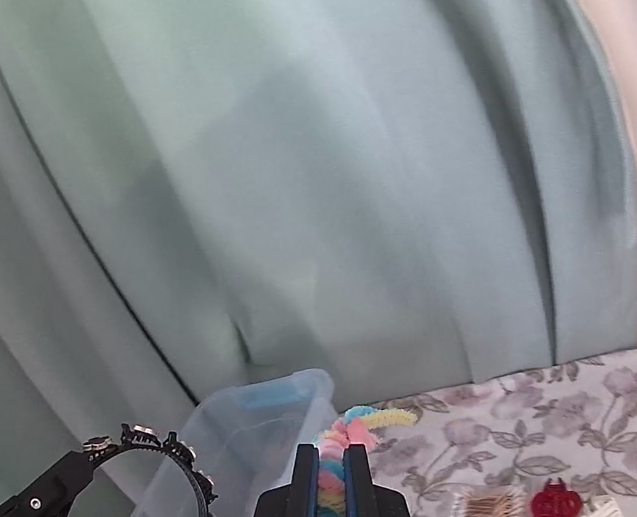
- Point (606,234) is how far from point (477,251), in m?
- 0.148 m
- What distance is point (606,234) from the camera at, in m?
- Approximately 0.345 m.
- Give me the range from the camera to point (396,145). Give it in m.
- Its depth is about 0.352 m.
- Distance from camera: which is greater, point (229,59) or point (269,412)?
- It would be point (269,412).
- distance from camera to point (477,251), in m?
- Somewhere near 0.381 m.
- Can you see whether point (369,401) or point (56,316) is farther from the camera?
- That would be point (369,401).
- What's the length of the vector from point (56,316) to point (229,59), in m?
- About 0.341 m apart.
